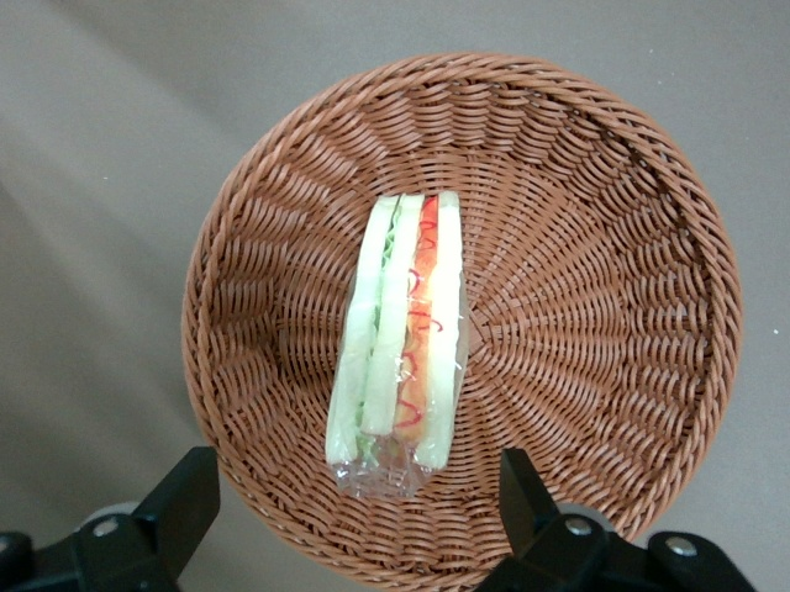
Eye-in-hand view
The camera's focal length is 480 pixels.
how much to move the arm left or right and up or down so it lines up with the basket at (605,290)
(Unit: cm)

Translate 13.8 cm to the right and 3.8 cm up.

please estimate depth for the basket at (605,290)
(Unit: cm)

Roughly 28.8 cm.

